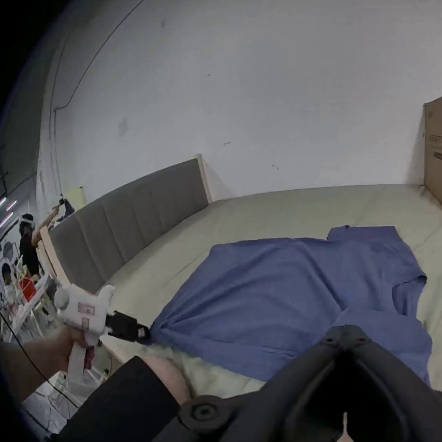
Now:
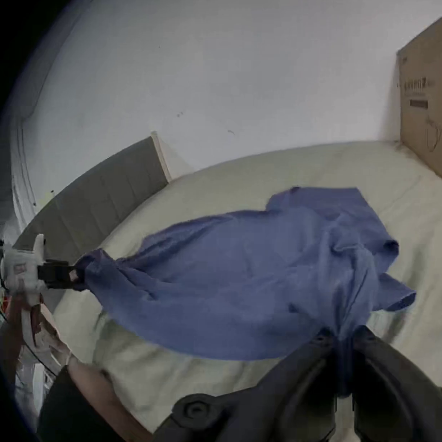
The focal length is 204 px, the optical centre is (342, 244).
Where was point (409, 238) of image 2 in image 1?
[433, 271]
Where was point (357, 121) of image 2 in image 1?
[387, 166]
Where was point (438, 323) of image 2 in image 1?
out of view
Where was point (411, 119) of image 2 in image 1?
[434, 168]
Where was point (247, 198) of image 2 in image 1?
[303, 231]
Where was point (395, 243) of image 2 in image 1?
[424, 276]
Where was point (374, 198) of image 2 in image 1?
[406, 240]
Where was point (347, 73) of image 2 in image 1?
[381, 123]
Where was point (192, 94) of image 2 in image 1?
[239, 126]
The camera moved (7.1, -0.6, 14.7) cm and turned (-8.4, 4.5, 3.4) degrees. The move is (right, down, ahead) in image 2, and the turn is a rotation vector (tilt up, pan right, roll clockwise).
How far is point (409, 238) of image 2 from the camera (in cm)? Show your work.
In image 1: (433, 271)
Lens distortion: too large to triangulate
Depth by eye: about 33.6 cm
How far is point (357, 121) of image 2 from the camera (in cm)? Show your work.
In image 1: (387, 166)
Lens distortion: too large to triangulate
Depth by eye: about 94.4 cm
